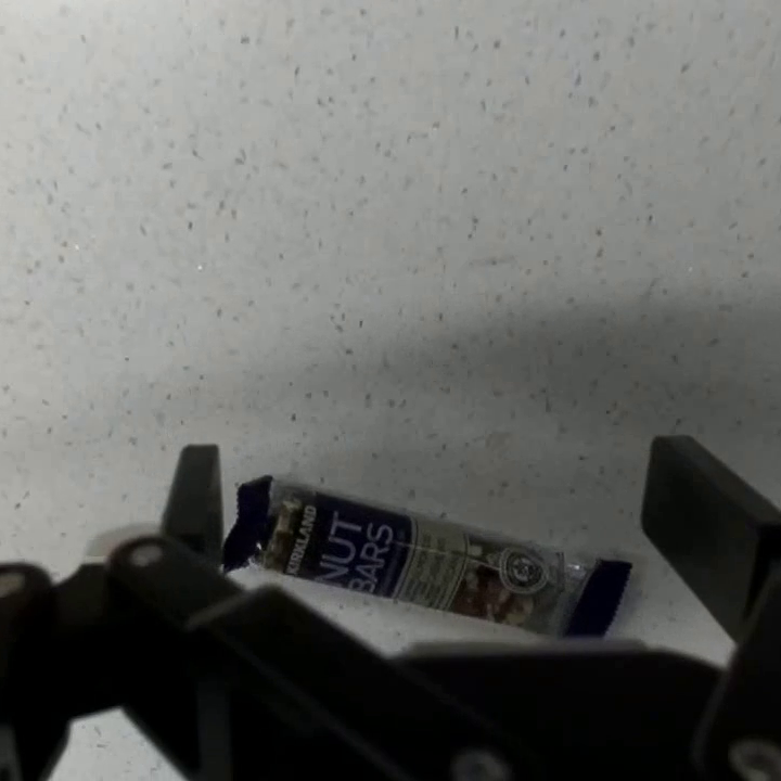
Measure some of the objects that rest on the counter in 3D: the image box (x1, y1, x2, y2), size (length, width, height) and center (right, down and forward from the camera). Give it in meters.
- nut bar: [223, 476, 631, 636], [0.161, 0.037, 0.021], [0.015, 0.068, 0.324] m

